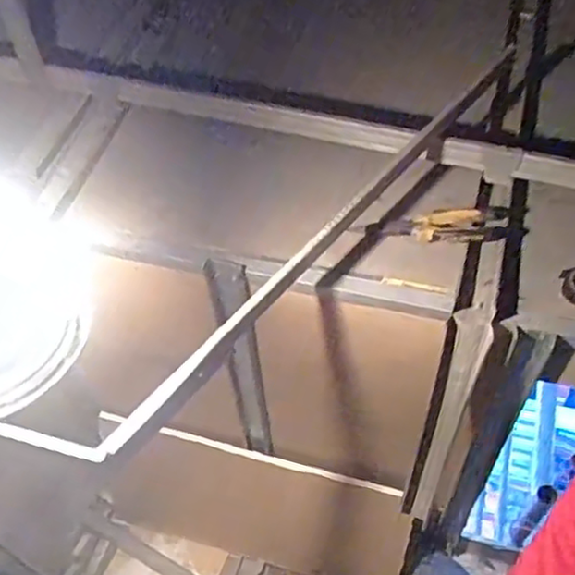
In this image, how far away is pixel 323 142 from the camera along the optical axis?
41.16 inches

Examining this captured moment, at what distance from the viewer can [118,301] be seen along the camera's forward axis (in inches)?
41.92

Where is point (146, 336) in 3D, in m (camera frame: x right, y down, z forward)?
(-0.236, 0.082, 1.119)

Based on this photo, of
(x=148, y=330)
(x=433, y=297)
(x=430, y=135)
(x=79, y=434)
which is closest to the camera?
(x=433, y=297)

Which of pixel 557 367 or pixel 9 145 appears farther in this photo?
pixel 9 145

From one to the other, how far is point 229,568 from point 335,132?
1.044 m

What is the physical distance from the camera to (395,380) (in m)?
1.055

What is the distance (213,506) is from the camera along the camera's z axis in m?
1.594

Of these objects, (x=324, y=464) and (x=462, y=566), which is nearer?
(x=324, y=464)

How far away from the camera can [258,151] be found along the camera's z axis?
1.055 m

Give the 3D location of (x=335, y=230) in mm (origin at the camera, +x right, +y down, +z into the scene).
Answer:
(61, -71, 858)

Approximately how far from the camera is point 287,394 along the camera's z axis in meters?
1.190

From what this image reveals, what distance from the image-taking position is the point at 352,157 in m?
1.057

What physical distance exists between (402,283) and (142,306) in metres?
0.421

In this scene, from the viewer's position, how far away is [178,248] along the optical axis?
975mm

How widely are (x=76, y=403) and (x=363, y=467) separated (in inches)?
24.93

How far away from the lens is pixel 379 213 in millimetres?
968

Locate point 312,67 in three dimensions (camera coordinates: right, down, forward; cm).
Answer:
(5.0, -42.2, 134.0)

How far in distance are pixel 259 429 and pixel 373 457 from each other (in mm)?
229

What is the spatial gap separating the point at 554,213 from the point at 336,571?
0.973 meters

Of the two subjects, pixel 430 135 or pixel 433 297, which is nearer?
pixel 433 297

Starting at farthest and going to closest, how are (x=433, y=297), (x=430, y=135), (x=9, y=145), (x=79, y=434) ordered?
(x=79, y=434) > (x=9, y=145) > (x=430, y=135) > (x=433, y=297)

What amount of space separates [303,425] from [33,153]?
0.694 metres
